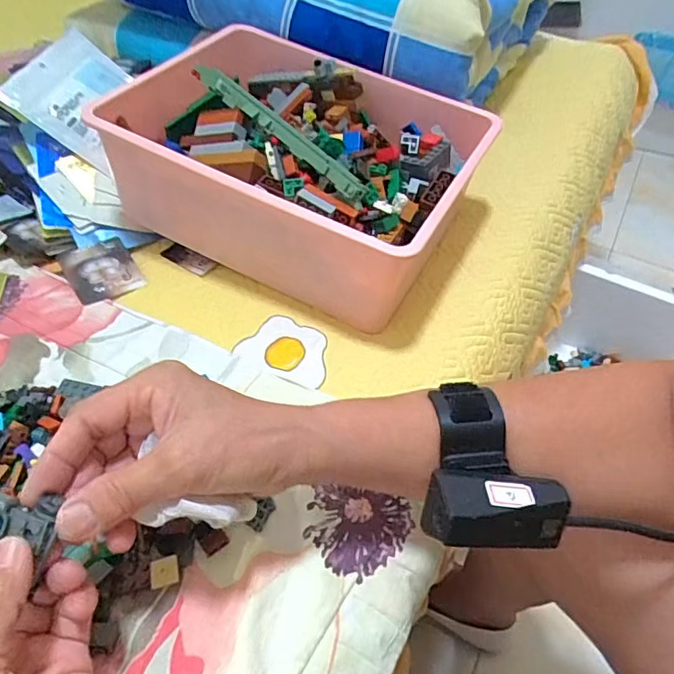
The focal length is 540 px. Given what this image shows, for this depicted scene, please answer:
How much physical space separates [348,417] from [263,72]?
17.47 inches

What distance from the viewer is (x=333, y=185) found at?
0.44m

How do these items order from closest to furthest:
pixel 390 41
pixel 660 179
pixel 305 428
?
pixel 305 428 < pixel 390 41 < pixel 660 179

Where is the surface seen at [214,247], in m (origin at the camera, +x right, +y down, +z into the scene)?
(-0.112, -0.082, 0.492)

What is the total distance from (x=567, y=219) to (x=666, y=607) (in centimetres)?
42.3

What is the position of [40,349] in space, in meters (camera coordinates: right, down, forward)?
(-0.242, 0.010, 0.437)

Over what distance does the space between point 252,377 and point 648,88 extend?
2.917 ft

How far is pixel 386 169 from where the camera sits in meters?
0.47

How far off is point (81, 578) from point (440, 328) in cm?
32.5

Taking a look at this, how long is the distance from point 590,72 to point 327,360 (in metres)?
0.66

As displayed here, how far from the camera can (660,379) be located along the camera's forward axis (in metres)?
0.30

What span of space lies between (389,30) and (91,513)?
1.672ft

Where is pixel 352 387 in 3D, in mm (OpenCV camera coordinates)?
(12, 40, 423)

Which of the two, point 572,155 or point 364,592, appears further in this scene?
point 572,155

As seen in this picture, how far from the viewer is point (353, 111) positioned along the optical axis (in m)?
0.52

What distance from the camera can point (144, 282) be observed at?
1.629 feet

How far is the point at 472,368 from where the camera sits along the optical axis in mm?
451

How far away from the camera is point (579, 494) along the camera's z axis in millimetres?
288

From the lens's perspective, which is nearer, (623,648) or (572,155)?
(623,648)

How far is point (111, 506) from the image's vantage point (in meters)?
0.25

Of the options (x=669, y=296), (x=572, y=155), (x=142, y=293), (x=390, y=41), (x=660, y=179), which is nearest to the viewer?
(x=142, y=293)

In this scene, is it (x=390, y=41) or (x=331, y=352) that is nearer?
(x=331, y=352)

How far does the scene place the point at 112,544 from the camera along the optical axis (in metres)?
0.26
